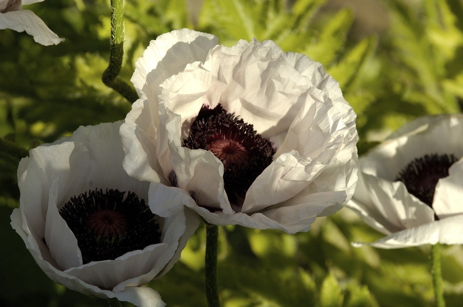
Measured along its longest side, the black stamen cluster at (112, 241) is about 5.0 cm.
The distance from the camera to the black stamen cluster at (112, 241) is 43.8 cm.
